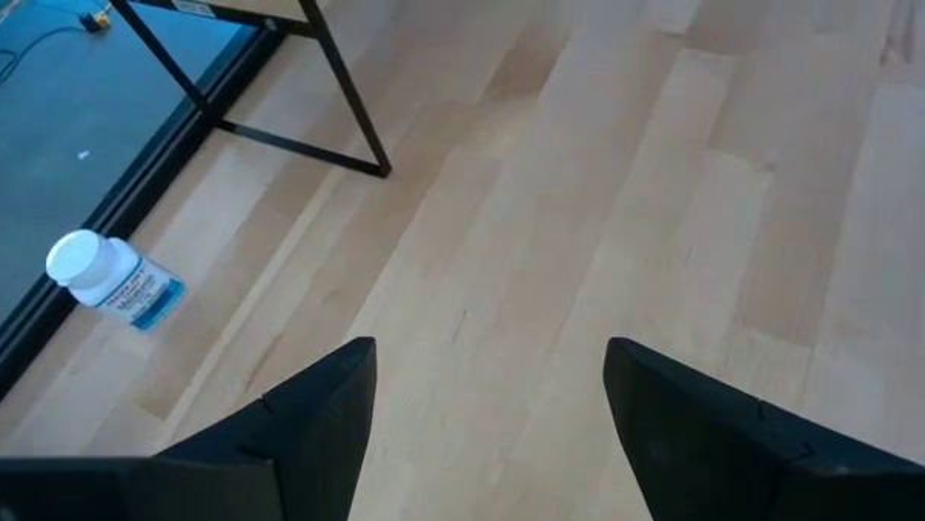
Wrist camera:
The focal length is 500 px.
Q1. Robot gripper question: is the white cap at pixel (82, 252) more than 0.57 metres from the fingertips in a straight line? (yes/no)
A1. No.

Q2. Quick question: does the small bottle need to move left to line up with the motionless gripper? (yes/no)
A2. No.

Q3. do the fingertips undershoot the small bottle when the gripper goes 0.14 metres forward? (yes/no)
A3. Yes.

